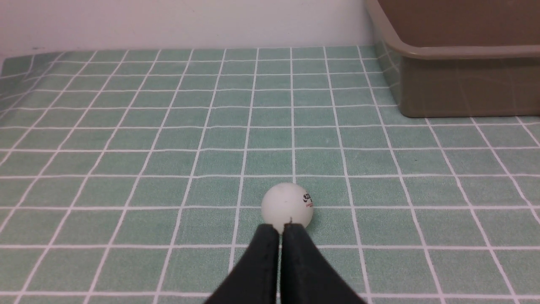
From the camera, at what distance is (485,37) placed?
50.4cm

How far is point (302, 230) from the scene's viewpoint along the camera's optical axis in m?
0.108

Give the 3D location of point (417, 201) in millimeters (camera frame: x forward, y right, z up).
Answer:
(305, 116, -36)

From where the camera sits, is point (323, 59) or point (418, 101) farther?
point (323, 59)

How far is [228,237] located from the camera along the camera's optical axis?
28.4cm

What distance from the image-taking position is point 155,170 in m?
0.344

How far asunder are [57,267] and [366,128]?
291 mm

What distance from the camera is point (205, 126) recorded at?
394 mm

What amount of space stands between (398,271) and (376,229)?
0.037 m

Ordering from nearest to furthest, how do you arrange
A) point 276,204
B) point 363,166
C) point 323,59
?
point 276,204 → point 363,166 → point 323,59

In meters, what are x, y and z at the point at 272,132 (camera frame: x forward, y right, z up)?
(0.384, 0.001, 0.025)

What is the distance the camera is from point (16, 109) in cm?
42.9

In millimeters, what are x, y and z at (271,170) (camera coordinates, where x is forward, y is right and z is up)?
(339, -1, -12)

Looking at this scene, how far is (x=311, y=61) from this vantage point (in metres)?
0.502

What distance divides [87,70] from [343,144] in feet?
1.146

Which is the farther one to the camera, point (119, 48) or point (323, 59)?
point (119, 48)

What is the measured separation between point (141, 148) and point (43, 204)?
95mm

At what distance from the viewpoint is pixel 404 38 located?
1.659 ft

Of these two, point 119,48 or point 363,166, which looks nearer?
point 363,166

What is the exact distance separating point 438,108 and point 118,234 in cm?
31.3

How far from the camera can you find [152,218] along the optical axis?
30.0 centimetres

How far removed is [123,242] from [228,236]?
0.252 ft

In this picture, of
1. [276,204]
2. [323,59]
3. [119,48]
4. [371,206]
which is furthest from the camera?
[119,48]
